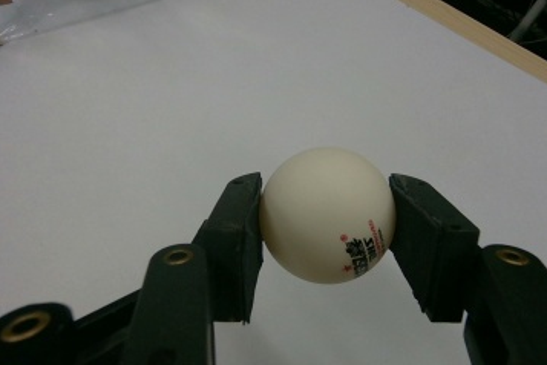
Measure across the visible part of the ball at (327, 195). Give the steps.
Physical size ≈ 3.6 cm
Endpoints: (327, 147), (327, 282)
Size in pixels = 282 - 147 = 135 px
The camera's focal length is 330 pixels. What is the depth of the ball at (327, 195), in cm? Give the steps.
Depth = focal length * physical size / size in pixels = 330 * 3.6 / 135 = 8.8 cm
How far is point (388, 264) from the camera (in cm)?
19.3
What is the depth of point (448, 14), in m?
0.409
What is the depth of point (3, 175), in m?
0.192
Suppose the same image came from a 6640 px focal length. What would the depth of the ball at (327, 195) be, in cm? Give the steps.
Depth = focal length * physical size / size in pixels = 6640 * 3.6 / 135 = 177.1 cm
